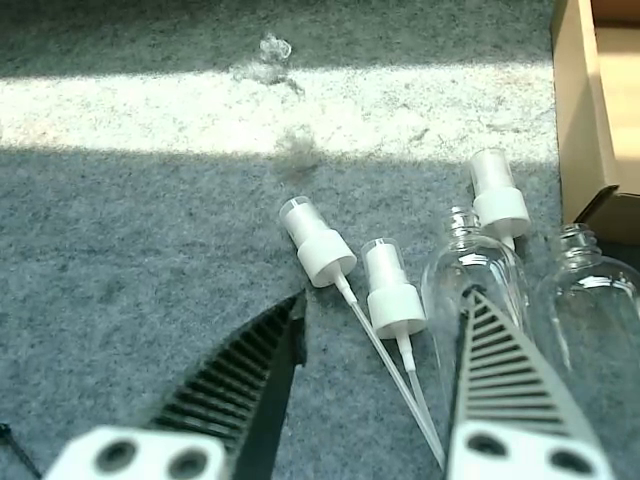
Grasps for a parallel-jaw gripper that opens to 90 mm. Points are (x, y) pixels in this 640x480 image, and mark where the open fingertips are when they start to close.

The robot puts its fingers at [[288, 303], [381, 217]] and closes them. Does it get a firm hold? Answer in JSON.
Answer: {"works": true}

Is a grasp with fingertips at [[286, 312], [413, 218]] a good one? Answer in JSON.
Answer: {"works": true}

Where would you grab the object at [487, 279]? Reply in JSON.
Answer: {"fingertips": [[340, 340], [485, 221]]}

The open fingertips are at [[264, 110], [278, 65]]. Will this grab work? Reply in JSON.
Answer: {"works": false, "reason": "finger_hits_object"}

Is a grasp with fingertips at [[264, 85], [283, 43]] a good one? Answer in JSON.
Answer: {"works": true}

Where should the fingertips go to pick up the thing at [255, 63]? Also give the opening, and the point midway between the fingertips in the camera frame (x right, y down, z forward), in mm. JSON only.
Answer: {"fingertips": [[254, 94], [294, 35]], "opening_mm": 51, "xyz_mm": [-26, -105, 269]}

